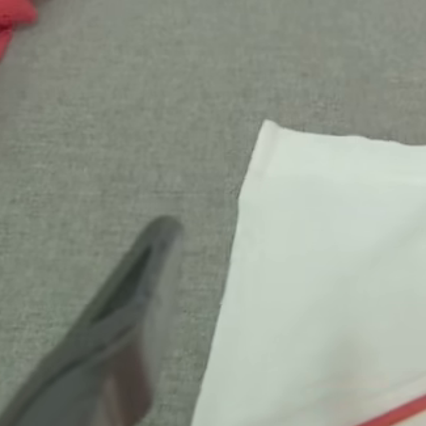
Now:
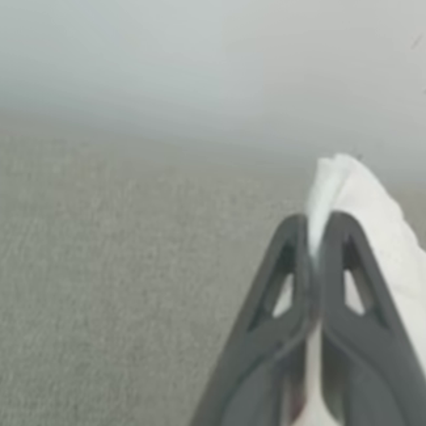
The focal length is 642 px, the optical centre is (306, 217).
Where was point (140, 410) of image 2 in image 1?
[359, 4]
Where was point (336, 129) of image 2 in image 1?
out of view
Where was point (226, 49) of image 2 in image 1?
out of view
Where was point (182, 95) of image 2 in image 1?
out of view
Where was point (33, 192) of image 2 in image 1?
out of view
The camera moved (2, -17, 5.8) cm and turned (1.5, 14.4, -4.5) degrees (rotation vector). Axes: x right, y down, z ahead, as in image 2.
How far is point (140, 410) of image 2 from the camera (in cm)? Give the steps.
Match in image 1: (359, 4)
Lens distortion: small
Without the rotation = (359, 4) rotated by (-1.5, -14.4, 4.5) degrees = (213, 19)
Parallax in y = 19 - 410 = -391 px
Pixels from centre = 19 - 217 = -198 px
Depth = (focal length * move down - pixels from centre * move ahead) / parallax = (642 * (-17) - (-198) * 5.8) / (-391) = (-10914 - (-1148.4)) / (-391) = -9765.6 / (-391) = 25.0 cm
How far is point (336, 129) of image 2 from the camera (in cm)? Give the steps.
Match in image 1: out of view, so can't triangulate
Estimated depth ≈ 54.0 cm
